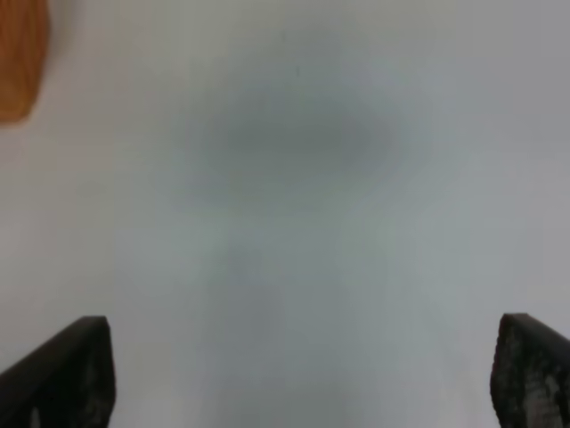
What distance along the pointing axis separates the jaws from the basket @ (20, 62) in m? Just the number.
Answer: 0.32
Horizontal alignment with the basket @ (20, 62) requires moving which way, left or right?
Answer: left
